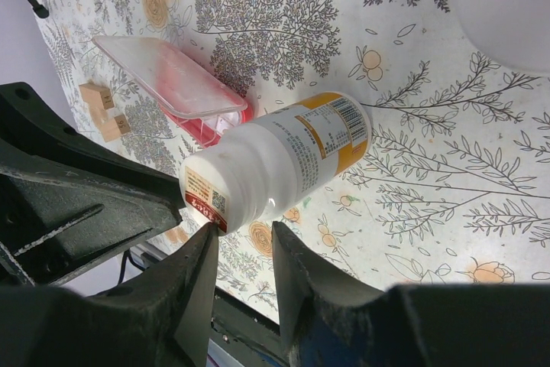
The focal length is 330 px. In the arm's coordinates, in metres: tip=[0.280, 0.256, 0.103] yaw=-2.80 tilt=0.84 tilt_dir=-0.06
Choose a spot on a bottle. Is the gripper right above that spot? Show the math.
Bottle: pixel (278, 156)
Spot straight below the gripper: (303, 190)
Offset right in the image: about -0.002 m
Offset up in the image: about 0.026 m
Image right, in the arm's axes = (cos(yaw), sin(yaw)) = (cos(-2.80), sin(-2.80)) = (-0.942, -0.335)
Image up, in the arm's axes = (-sin(yaw), cos(yaw)) = (0.335, -0.942)
Move = offset right * image right + offset up * image up = -0.002 * (-0.942, -0.335) + 0.026 * (0.335, -0.942) = (0.011, -0.024) m
Target = tip + move = (0.280, 0.256) + (0.011, -0.024) = (0.291, 0.232) m
Distance to move = sqrt(0.011^2 + (-0.024)^2) = 0.026 m
Lined up (within 0.02 m)? 0.026 >= 0.02, so no
